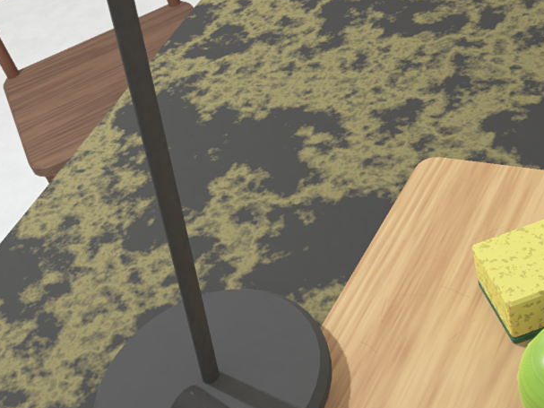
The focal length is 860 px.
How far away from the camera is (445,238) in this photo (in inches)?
24.74

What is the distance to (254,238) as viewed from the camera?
2.261 feet

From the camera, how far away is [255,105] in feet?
2.742

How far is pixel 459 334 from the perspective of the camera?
560 mm

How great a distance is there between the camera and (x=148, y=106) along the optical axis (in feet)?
1.340

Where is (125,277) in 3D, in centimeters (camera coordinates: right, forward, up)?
(-11.9, 69.7, -5.9)

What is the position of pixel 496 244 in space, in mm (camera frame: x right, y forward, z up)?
(147, 556, -27)

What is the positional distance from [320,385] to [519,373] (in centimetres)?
12.9

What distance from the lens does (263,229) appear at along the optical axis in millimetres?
695

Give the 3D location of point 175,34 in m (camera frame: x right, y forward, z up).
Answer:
(-0.112, 0.995, 0.196)

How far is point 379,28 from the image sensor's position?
34.71 inches

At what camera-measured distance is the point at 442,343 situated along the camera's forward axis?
558 millimetres

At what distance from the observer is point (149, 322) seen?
2.046 ft

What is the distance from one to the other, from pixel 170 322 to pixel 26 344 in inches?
5.13
